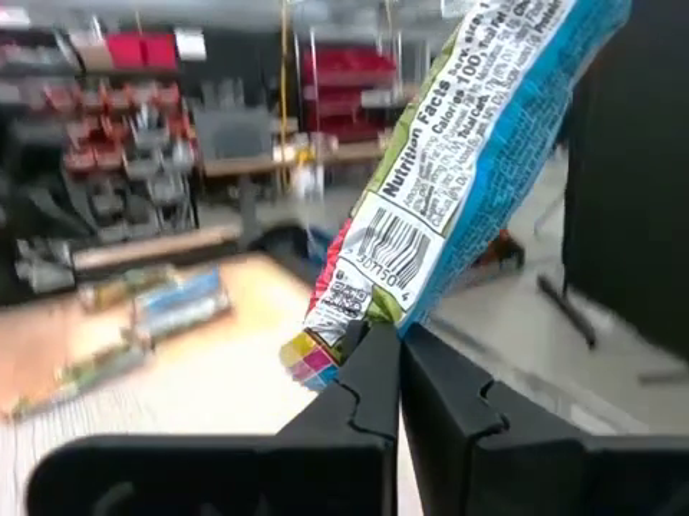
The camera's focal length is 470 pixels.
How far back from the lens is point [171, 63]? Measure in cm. 207.7 cm
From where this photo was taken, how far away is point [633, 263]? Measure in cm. 201.3 cm
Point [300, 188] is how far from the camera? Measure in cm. 444.3 cm
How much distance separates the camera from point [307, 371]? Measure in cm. 11.0 cm
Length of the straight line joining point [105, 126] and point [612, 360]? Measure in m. 2.331 m
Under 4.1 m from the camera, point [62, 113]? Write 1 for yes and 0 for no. 1
